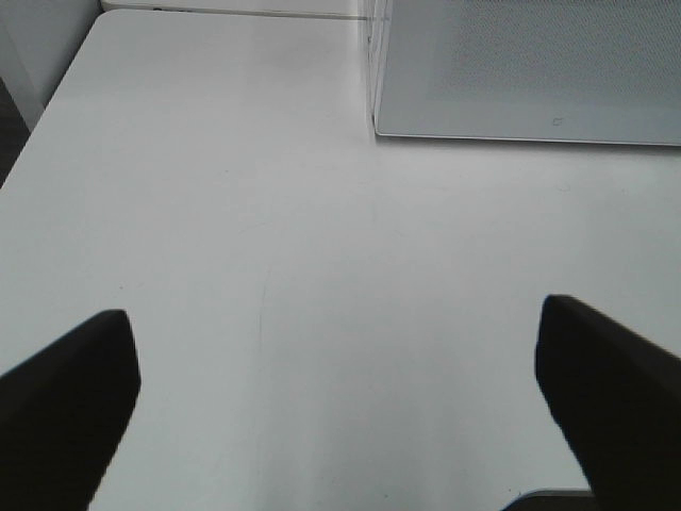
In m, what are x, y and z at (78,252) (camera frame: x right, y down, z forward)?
(-0.218, 0.017, 0.444)

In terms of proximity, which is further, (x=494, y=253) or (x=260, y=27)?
(x=260, y=27)

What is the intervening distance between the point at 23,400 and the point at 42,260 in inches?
16.01

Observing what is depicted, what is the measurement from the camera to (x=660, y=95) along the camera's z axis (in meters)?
0.49

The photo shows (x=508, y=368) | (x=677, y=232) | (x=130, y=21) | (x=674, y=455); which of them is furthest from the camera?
(x=130, y=21)

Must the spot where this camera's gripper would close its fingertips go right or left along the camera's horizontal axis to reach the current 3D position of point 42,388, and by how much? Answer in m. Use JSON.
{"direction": "left", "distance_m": 0.048}

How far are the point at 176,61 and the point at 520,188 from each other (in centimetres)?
41.5

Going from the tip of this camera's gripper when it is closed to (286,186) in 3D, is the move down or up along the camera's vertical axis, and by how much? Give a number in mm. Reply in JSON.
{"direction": "up", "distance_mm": 75}

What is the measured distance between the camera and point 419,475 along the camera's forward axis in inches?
13.49

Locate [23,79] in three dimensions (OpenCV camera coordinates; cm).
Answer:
(-32.4, -15.7, 54.6)

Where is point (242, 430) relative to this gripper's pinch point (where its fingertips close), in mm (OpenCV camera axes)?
(-65, 102, 235)

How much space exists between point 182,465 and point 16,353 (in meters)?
0.15

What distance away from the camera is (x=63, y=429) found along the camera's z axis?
91 mm

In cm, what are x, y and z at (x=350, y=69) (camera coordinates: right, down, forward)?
(1.4, -19.3, 62.5)

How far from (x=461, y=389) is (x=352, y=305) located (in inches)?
4.05

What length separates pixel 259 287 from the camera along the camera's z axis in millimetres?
428

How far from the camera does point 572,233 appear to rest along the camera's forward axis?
0.48 m

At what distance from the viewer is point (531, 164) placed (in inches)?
20.90

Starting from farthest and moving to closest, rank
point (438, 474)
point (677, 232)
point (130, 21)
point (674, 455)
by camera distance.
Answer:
point (130, 21), point (677, 232), point (438, 474), point (674, 455)

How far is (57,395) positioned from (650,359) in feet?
0.33

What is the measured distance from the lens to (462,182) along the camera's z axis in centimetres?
51.1

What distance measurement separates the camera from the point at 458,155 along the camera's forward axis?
1.756 feet

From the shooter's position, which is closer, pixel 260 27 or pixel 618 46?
pixel 618 46

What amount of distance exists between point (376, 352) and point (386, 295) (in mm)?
52

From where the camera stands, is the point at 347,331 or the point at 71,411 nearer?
the point at 71,411

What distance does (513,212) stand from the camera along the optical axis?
1.607 feet

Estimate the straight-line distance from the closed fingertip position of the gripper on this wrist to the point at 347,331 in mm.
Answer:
289
